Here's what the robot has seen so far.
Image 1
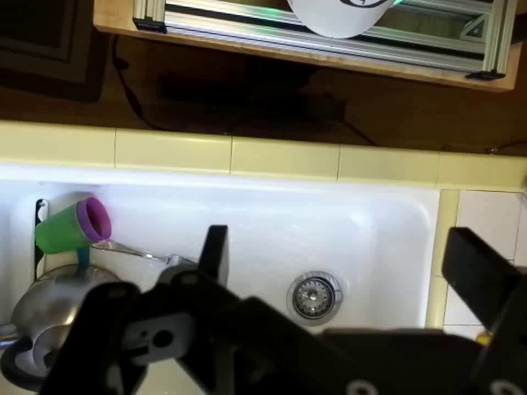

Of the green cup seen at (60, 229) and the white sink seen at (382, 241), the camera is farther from the white sink.
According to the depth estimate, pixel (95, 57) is 145.9cm from the camera.
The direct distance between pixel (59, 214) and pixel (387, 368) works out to 67.9cm.
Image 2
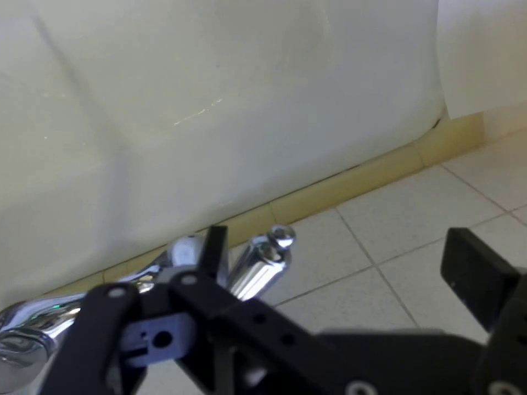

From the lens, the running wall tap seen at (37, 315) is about 23.1cm away.
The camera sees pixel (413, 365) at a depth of 8.6cm.
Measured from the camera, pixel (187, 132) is 49.8cm away.
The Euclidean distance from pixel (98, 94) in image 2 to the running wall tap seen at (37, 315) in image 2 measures 30.7cm.
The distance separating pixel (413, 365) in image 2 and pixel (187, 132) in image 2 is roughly 44.6cm.
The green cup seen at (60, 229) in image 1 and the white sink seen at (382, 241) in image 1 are 57.1cm apart.
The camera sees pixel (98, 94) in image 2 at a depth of 46.6cm.
